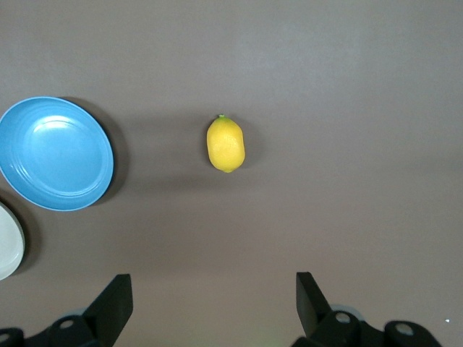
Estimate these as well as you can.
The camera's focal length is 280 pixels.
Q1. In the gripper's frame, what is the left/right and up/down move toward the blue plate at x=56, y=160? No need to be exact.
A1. 29 cm to the left, then 5 cm up.

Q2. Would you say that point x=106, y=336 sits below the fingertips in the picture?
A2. Yes.

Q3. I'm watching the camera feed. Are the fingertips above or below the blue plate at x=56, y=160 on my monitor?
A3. Below.

